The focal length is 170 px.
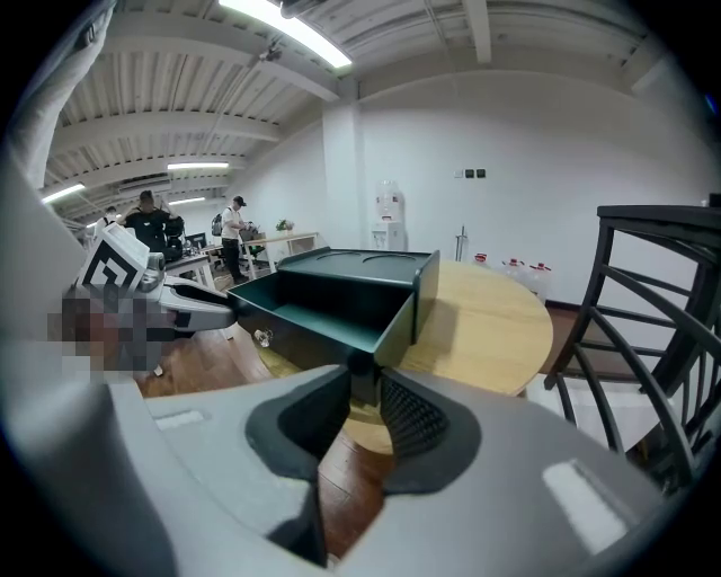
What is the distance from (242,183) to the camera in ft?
11.224

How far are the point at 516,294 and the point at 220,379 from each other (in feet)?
4.869

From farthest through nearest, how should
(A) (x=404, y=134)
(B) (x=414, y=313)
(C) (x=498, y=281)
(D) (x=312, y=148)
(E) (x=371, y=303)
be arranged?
(D) (x=312, y=148) → (A) (x=404, y=134) → (C) (x=498, y=281) → (E) (x=371, y=303) → (B) (x=414, y=313)

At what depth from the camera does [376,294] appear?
18.2cm

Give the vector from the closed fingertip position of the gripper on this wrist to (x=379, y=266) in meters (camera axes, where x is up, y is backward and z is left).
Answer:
(0.084, -0.111, -0.027)

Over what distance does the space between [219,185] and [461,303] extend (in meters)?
6.520

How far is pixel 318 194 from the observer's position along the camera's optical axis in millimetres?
2340

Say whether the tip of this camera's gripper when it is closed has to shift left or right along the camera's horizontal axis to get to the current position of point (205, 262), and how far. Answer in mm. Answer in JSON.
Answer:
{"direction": "left", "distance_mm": 1124}

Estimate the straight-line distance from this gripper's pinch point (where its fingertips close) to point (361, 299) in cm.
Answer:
9.9

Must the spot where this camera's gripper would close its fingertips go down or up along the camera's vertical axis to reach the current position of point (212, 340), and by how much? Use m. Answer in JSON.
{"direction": "down", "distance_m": 0.400}

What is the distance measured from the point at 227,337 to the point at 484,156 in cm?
285.3

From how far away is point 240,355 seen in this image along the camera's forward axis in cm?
106.9

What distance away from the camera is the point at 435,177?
1.501m

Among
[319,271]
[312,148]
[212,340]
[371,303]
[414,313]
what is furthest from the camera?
[312,148]

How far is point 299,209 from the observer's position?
265.6 cm

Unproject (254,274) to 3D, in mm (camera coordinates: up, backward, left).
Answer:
(282, -2731, 1951)

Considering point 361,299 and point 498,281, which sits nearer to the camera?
point 361,299

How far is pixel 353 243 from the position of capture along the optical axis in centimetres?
210.4

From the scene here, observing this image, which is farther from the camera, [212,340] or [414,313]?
[212,340]

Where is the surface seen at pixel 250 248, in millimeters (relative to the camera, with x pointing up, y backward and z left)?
(966, -3474, 2613)

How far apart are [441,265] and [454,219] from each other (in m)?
1.455

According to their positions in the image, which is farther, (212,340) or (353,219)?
(353,219)

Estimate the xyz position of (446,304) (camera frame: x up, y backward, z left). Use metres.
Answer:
(-0.023, -0.248, -0.128)

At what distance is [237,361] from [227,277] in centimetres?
295.8

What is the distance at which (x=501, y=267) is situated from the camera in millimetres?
1390

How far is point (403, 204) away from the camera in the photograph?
5.871 ft

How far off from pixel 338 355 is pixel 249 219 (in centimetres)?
499.7
